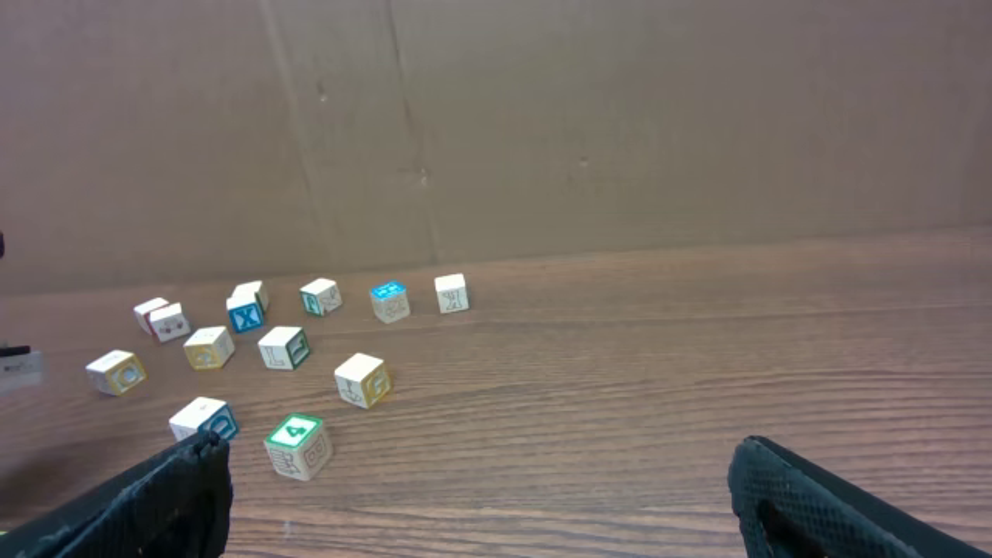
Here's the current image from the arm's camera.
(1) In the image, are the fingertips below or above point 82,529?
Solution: The fingertips appear above point 82,529 in the image.
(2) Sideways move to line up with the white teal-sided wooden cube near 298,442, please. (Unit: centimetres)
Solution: Lining my fingers up with the white teal-sided wooden cube near 298,442 takes a sideways move of 13.0 centimetres to the left.
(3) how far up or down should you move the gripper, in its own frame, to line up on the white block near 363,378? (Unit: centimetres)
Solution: The up/down offset of the white block near 363,378 from the tool axis, in gripper coordinates, is 16.6 centimetres down.
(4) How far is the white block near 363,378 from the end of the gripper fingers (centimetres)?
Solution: Distance from the fingertips to the white block near 363,378: 32.0 centimetres.
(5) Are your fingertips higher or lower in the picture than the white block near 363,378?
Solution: In the picture, the fingertips appear lower than the white block near 363,378.
